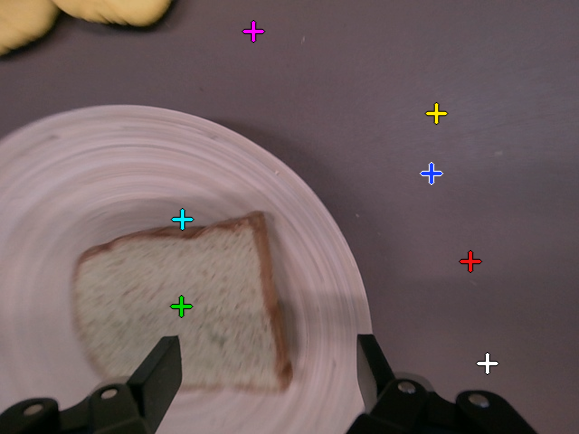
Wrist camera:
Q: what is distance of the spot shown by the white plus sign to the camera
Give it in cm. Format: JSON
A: {"answer_cm": 23.8}
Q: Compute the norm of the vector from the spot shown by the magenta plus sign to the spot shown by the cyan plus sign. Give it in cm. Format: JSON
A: {"answer_cm": 13.2}
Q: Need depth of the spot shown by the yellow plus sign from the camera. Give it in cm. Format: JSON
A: {"answer_cm": 22.2}
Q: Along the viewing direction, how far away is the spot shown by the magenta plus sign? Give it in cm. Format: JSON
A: {"answer_cm": 22.8}
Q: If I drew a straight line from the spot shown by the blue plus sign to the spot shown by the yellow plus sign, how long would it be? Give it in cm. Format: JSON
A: {"answer_cm": 3.8}
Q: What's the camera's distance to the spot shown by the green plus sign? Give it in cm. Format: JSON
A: {"answer_cm": 21.9}
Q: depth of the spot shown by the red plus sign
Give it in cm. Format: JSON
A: {"answer_cm": 23.1}
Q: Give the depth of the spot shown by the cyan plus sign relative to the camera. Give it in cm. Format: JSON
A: {"answer_cm": 22.7}
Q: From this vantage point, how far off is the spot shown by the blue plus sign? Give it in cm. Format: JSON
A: {"answer_cm": 22.7}
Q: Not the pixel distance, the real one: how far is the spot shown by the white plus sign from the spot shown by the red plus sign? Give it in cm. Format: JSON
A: {"answer_cm": 7.3}
